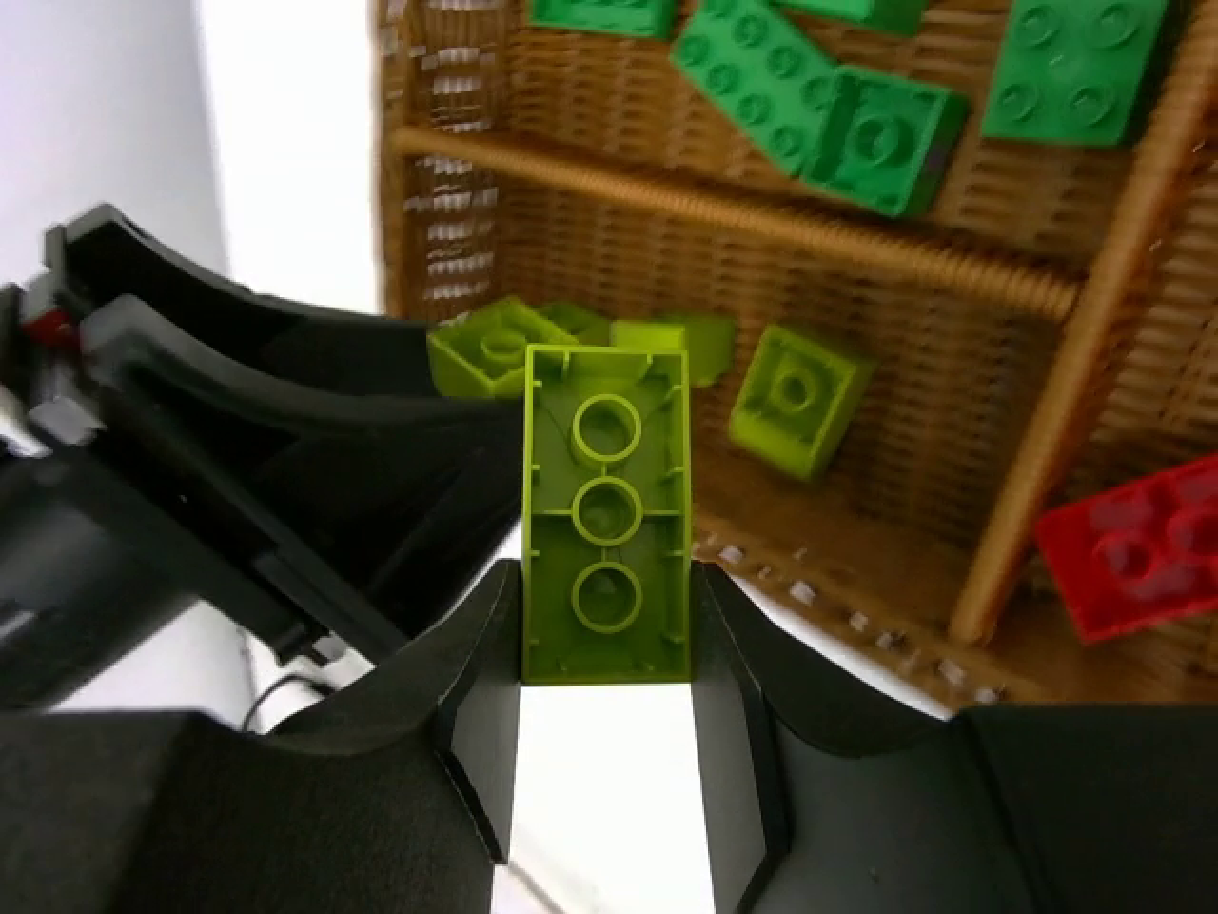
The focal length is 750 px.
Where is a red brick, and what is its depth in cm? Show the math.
Pixel: (1142, 553)
Endpoints: (1122, 486), (1167, 621)
Size in pixels = √((1167 − 1122)² + (621 − 486)²) = 142 px
True size ≈ 3.2 cm
Depth = focal length × true size / size in pixels = 750 × 3.2 / 142 = 16.9 cm
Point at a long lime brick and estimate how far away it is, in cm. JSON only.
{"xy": [606, 515], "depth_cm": 14.2}
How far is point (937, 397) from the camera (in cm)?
22.9
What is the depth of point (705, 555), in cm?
23.7
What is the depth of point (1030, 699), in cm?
18.0
